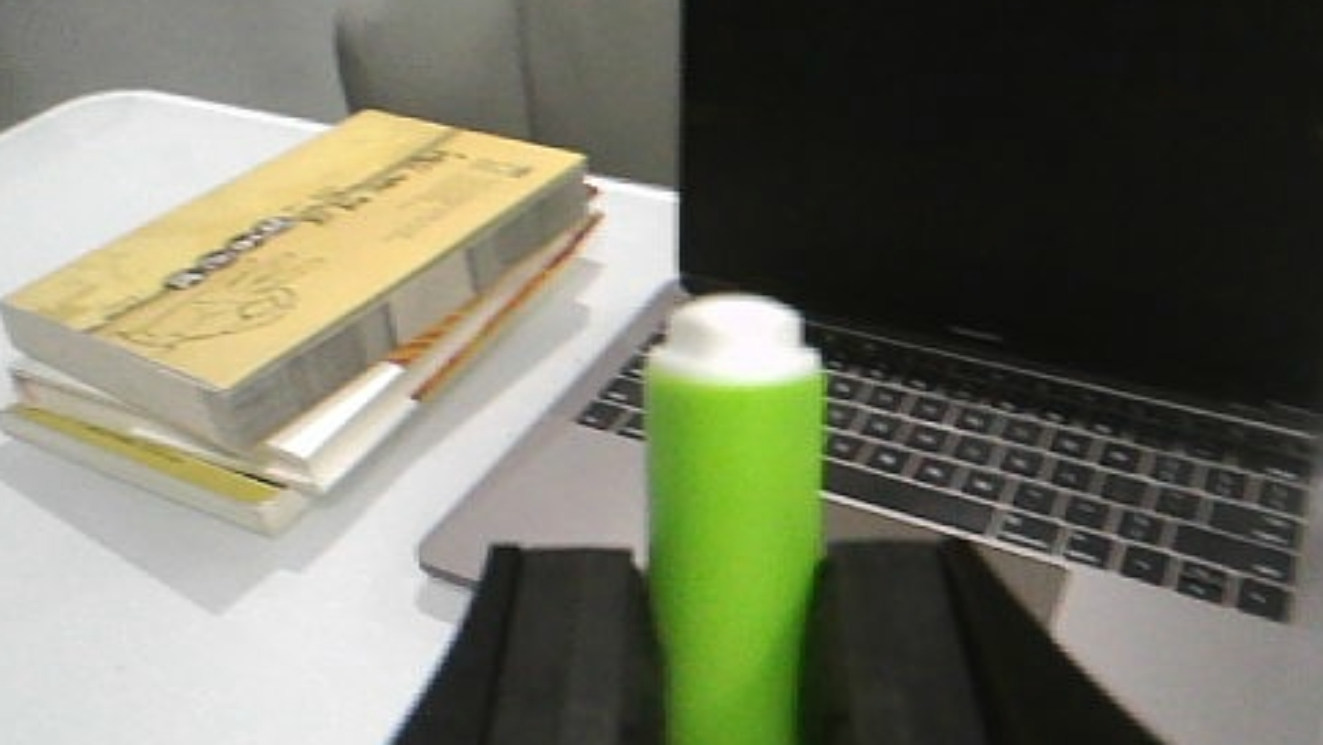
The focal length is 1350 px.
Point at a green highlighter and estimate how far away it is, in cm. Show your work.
Position in the image: (732, 382)
Edge pixels: (661, 634), (801, 634)
Span in pixels = 801 - 661 = 140 px
Physical span: about 1.1 cm
Distance = focal length * physical span / span in pixels = 1350 * 1.1 / 140 = 10.6 cm
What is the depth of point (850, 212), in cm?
59.1
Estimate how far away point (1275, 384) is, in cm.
53.6
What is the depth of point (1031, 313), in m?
0.571
